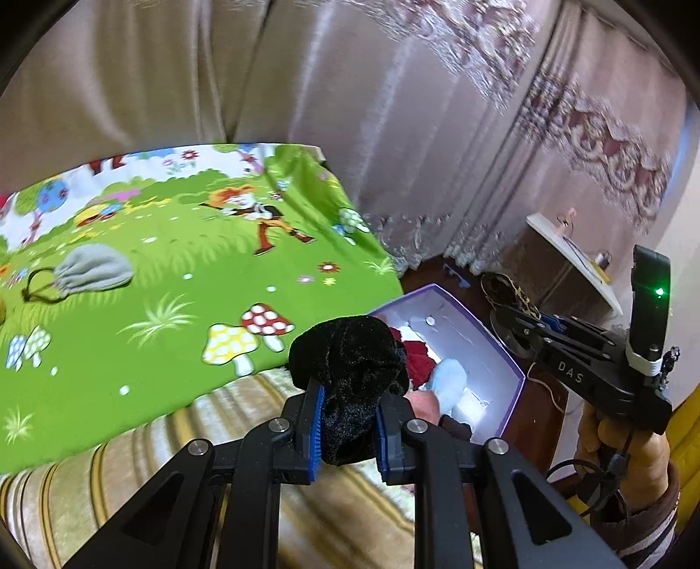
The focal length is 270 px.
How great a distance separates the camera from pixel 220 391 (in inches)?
8.25

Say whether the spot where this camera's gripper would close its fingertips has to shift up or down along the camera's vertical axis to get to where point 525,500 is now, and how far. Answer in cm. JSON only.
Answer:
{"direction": "down", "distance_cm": 1.9}

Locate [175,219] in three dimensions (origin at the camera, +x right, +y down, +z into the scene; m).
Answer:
(-0.306, -0.150, 0.400)

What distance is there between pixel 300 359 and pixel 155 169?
66.8cm

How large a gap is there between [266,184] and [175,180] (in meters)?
0.226

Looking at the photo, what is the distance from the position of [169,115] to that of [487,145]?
1347 millimetres

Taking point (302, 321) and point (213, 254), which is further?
point (213, 254)

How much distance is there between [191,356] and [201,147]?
59.8 centimetres

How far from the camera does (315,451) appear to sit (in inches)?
2.87

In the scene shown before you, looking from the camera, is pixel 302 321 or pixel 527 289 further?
pixel 527 289

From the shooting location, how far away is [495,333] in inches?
56.89

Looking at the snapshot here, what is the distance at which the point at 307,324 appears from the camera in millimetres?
328

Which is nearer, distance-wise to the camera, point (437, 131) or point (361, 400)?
point (361, 400)

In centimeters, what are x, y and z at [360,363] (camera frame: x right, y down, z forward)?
(0.6, 2.3, 10.2)

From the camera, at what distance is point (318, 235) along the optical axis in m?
0.476

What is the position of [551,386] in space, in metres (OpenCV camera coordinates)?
(1.266, 0.514, 1.241)

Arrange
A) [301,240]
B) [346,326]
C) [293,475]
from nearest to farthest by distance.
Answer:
1. [293,475]
2. [346,326]
3. [301,240]

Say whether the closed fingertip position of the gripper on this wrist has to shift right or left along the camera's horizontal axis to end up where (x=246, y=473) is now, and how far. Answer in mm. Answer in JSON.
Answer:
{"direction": "left", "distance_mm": 26}

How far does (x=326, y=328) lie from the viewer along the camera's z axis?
0.372 feet

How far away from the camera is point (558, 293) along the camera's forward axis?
54.49 inches

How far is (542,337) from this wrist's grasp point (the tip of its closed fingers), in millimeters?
143

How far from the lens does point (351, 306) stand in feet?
1.223

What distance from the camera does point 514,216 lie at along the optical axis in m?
1.389

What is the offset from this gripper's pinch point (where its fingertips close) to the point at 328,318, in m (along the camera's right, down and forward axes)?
(-0.021, -0.014, 0.215)

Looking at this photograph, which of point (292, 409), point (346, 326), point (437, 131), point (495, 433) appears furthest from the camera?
point (437, 131)

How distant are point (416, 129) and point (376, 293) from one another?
67.0 centimetres

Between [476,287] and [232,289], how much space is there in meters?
1.835
